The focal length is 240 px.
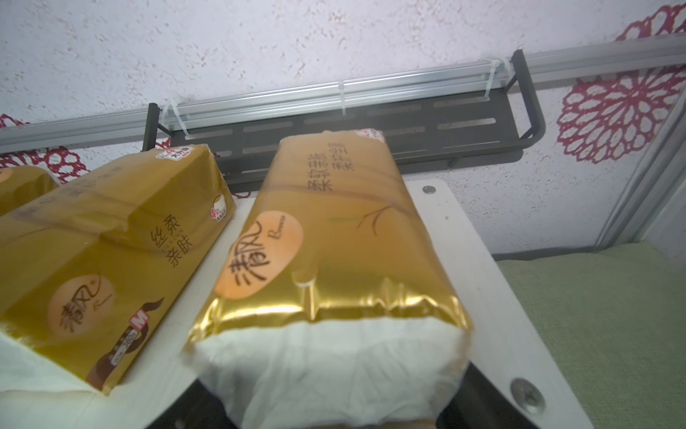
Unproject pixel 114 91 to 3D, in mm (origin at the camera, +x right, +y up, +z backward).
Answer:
(-338, 167, -360)

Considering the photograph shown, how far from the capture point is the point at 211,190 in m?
0.212

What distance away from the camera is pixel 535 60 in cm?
30.0

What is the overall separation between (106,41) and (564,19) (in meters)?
0.606

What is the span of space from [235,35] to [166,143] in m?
0.179

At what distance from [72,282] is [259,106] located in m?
0.284

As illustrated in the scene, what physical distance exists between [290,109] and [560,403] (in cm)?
35.5

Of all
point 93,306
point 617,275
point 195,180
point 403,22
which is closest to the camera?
point 93,306

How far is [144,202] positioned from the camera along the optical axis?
0.502 ft

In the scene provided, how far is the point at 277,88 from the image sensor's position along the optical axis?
0.357m

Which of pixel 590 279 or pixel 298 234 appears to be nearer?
pixel 298 234

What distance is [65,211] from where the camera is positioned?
13.3cm

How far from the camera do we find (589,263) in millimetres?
407

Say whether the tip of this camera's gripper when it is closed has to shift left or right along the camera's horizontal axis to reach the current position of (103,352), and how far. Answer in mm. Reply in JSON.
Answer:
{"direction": "left", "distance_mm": 122}

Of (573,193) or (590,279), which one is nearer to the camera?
(590,279)

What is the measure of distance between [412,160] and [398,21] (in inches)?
6.68

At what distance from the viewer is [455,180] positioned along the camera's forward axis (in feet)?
1.471

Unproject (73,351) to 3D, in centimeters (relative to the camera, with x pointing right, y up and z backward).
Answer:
(-12.3, -6.1, -11.1)

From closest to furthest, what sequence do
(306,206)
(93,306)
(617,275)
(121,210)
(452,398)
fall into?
(452,398) < (306,206) < (93,306) < (121,210) < (617,275)

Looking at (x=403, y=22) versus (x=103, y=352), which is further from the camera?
(x=403, y=22)

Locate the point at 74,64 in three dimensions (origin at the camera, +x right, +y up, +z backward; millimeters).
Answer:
(-373, 192, -338)

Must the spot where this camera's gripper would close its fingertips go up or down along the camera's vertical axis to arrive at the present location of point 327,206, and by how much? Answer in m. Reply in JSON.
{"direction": "up", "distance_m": 0.052}

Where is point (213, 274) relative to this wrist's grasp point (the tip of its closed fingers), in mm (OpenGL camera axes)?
(-99, 4, -92)

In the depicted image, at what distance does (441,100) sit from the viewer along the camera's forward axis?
326 mm

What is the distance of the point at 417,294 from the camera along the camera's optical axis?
62mm

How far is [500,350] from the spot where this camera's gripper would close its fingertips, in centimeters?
8.6

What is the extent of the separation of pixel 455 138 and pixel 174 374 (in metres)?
0.344
